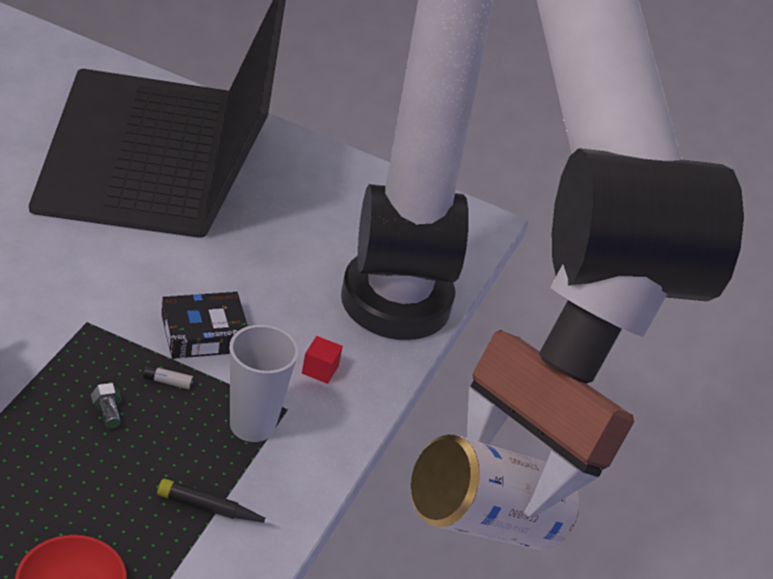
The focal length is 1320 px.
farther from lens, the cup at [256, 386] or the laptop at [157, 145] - the laptop
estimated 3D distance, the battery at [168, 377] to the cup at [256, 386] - 14 cm
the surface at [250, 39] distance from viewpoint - 342 cm
